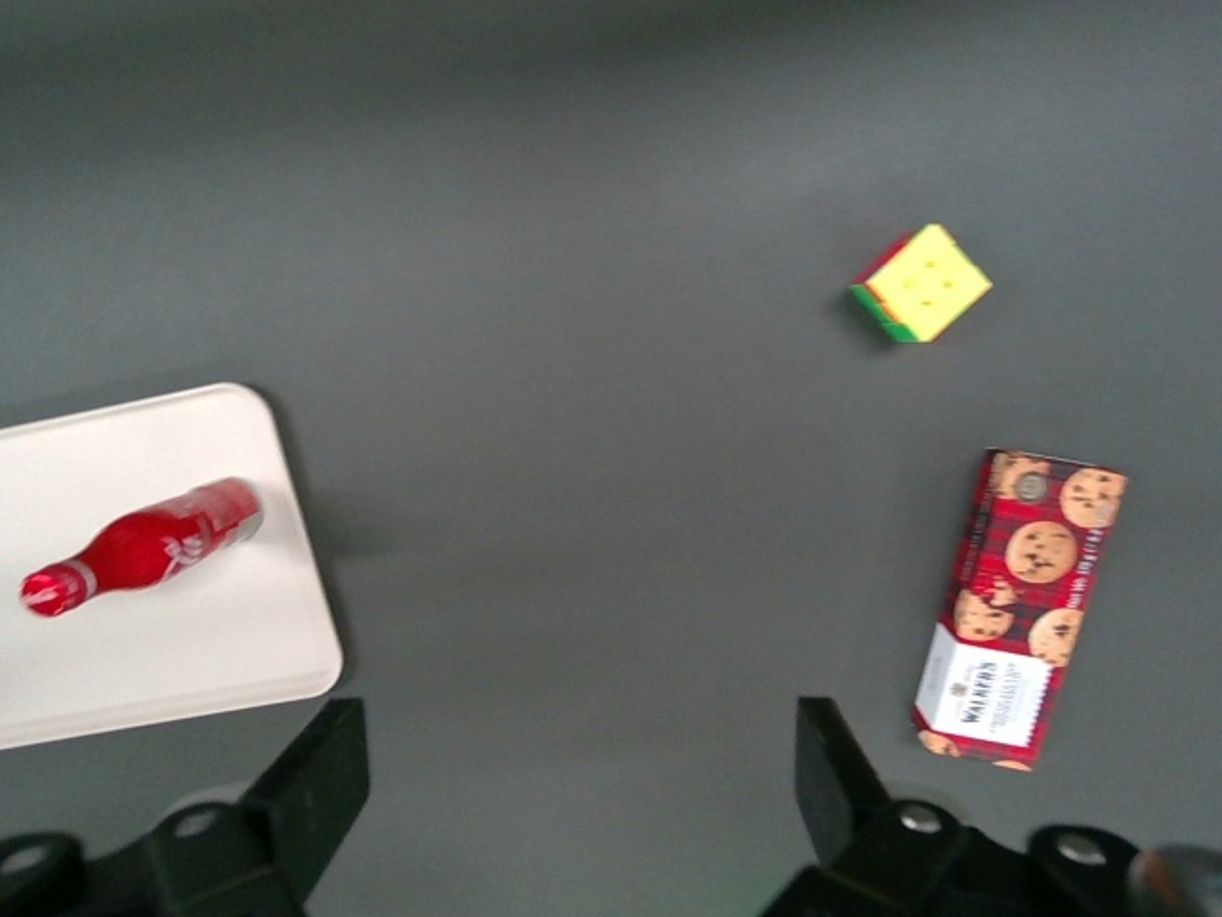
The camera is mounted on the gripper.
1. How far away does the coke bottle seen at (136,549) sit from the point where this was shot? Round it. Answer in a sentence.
The camera sees the coke bottle seen at (136,549) at a depth of 47 centimeters.
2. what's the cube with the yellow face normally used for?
It's a twisty puzzle you solve by turning the sides until each face is one colour.
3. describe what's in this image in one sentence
A gripper's two black fingers are over a dark grey surface with a red bottle on a white tray at left, and a puzzle cube and a red Walker's cookie box at right.
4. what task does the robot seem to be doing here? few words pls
Tabletop pick and place
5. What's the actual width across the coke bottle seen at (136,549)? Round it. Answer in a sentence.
In reality, the coke bottle seen at (136,549) is 5 centimeters wide.
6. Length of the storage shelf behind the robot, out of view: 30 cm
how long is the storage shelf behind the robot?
The storage shelf is 30 cm long.
